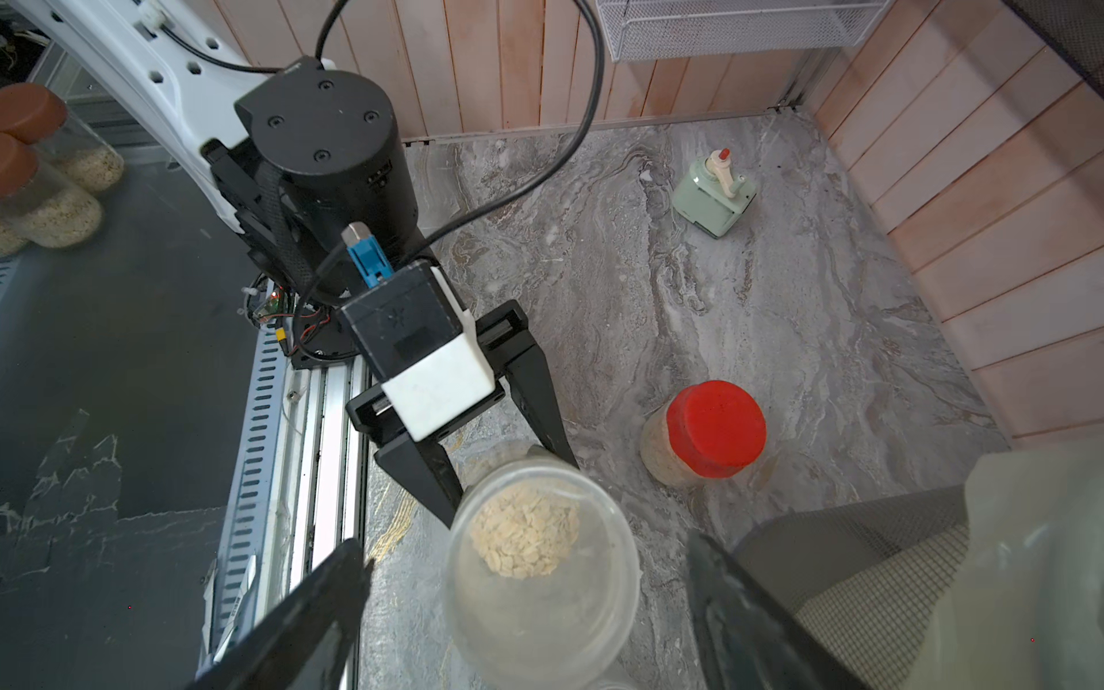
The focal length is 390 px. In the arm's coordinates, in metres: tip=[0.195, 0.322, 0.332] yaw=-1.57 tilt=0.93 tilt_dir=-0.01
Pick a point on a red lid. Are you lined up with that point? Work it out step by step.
Red lid: pixel (715, 418)
Where the gripper would land if lowered vertically: (528, 551)
Gap right in the picture ≈ 0.145 m
Gap up in the picture ≈ 0.088 m
Picture right, in the arm's axes = (cos(yaw), sin(yaw)) = (cos(-1.57), sin(-1.57)) = (0.001, -1.000)
Picture up, in the arm's axes = (-sin(yaw), cos(yaw)) = (1.000, 0.001)
Move = gap right × picture right + gap up × picture up = 0.145 × (0.001, -1.000) + 0.088 × (1.000, 0.001) = (0.088, -0.145) m
New position = tip + move = (0.195, 0.322) + (0.088, -0.145) = (0.283, 0.177) m
Length of the move = √(0.088² + (-0.145)²) = 0.170 m
Lined up (within 0.02 m)? 0.170 ≥ 0.02, so no
